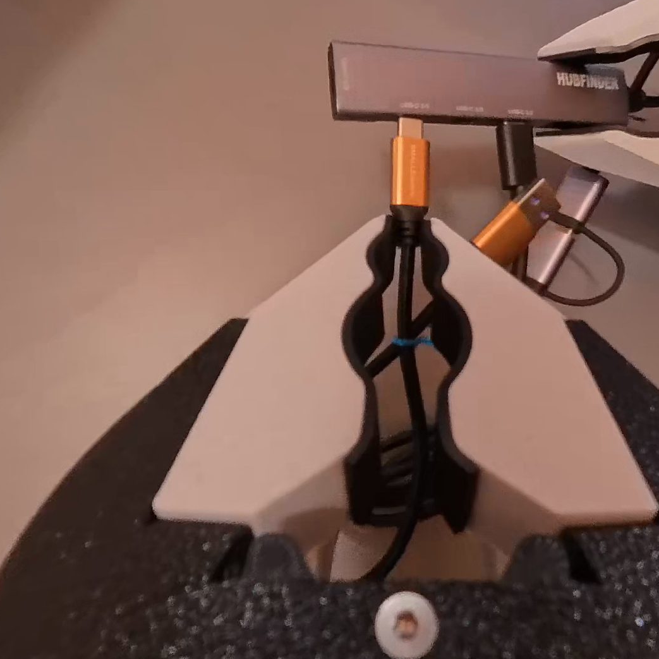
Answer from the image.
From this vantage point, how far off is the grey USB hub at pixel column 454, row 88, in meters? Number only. 0.143
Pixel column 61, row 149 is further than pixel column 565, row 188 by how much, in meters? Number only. 0.057
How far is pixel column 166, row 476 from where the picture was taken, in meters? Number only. 0.075
